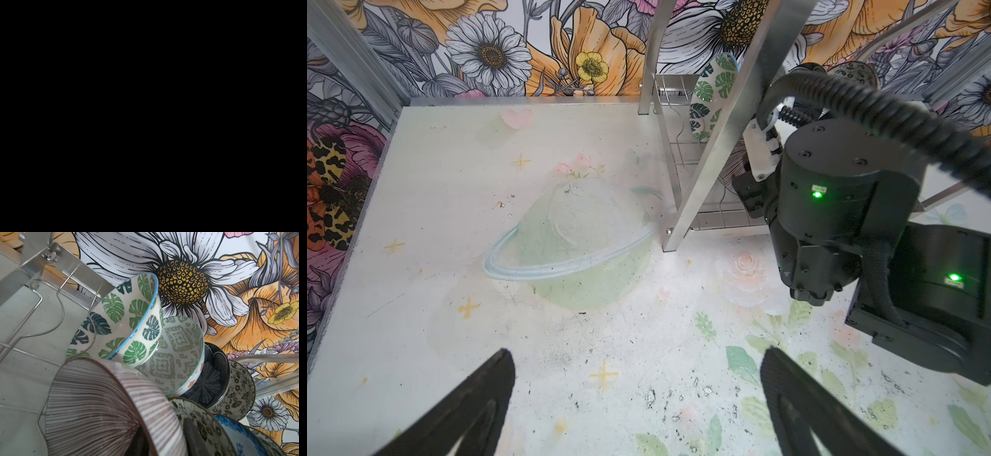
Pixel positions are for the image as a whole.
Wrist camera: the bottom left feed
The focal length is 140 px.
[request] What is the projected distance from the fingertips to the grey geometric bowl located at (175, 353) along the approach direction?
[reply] About 14.1 centimetres along the axis.
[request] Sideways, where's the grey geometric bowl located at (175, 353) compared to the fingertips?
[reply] Close to 1.8 centimetres right.
